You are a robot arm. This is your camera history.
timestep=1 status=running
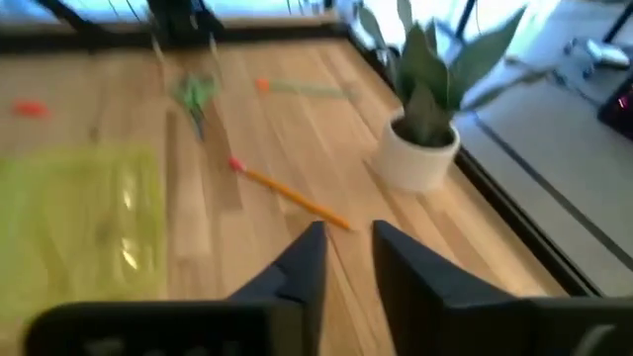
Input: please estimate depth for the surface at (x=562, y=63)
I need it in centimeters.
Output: 318.7 cm, roughly.
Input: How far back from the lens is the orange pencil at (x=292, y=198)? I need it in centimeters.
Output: 41.3 cm or so.
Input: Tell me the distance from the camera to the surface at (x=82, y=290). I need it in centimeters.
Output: The camera is 30.4 cm from the surface at (x=82, y=290).
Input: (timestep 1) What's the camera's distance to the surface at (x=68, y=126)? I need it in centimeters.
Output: 46.8 cm.
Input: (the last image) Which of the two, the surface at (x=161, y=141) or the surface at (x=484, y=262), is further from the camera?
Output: The surface at (x=161, y=141).
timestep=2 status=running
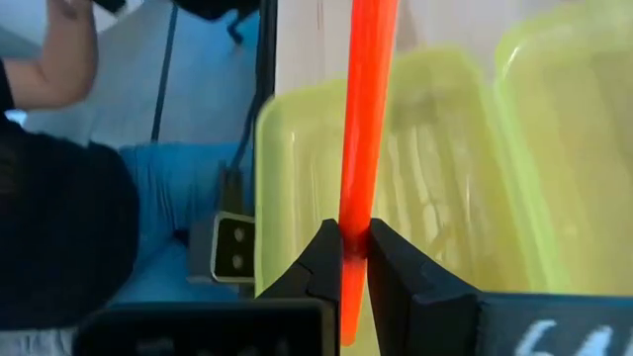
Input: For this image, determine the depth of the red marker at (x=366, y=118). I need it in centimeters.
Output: 8.1 cm.
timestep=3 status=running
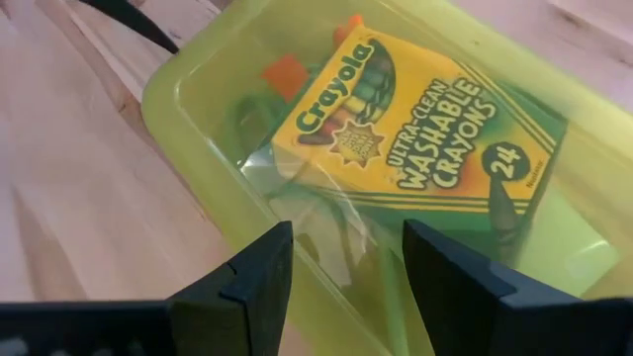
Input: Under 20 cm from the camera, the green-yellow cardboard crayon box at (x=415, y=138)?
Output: yes
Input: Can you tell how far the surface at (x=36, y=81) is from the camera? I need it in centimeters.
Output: Estimated at 25.8 cm.
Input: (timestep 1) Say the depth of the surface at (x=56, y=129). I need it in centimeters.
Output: I'd say 46.0 cm.
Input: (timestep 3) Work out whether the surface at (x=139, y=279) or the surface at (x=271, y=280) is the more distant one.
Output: The surface at (x=139, y=279), it's more distant.
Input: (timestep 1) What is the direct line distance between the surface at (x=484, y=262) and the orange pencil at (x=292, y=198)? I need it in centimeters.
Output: It's about 24.3 cm.
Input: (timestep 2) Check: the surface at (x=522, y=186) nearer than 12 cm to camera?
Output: no
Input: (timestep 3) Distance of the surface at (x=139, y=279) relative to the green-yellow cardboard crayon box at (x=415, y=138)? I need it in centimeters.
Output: Best guess: 17.3 cm.
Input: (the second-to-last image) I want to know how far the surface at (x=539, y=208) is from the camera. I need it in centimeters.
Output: About 16.7 cm from the camera.
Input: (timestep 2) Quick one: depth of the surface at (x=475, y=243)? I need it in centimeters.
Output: About 17.8 cm from the camera.
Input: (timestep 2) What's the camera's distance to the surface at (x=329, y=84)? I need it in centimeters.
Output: The depth is 21.8 cm.
